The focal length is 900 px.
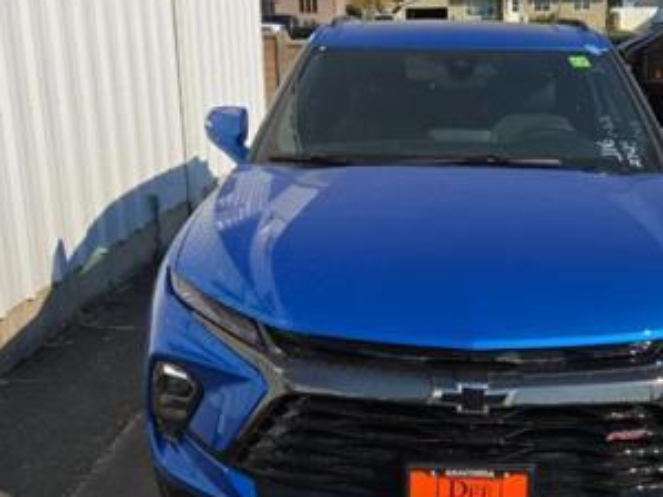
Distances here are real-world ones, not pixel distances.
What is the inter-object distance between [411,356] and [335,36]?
2.39 m

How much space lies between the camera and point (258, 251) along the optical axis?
259 centimetres

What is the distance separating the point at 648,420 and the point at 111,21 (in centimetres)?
461

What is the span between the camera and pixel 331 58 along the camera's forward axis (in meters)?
4.02

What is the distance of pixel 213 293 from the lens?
2.49 metres

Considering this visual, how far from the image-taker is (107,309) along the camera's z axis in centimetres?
547

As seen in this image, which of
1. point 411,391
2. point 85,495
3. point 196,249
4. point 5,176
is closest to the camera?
point 411,391

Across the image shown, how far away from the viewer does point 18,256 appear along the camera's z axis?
465cm

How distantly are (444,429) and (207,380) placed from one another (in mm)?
636

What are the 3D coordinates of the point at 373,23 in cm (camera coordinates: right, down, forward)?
(22, -112, 448)

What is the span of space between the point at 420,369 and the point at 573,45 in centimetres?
244

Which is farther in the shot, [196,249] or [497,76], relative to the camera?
[497,76]

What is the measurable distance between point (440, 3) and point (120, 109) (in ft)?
219

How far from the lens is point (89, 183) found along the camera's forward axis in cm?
545

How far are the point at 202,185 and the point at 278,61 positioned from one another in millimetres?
8125

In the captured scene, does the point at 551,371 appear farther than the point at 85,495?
No

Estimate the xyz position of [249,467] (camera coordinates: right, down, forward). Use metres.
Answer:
(-0.20, 0.56, 2.30)

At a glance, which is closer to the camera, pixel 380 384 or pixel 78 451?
pixel 380 384

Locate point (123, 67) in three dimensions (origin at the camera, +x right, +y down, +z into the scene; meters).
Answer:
(-1.34, -1.17, 5.97)

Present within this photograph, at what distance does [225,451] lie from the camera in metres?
2.32

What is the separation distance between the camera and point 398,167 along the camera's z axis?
129 inches

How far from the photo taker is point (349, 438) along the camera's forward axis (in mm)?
2227

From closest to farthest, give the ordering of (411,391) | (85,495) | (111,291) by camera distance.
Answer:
(411,391) → (85,495) → (111,291)
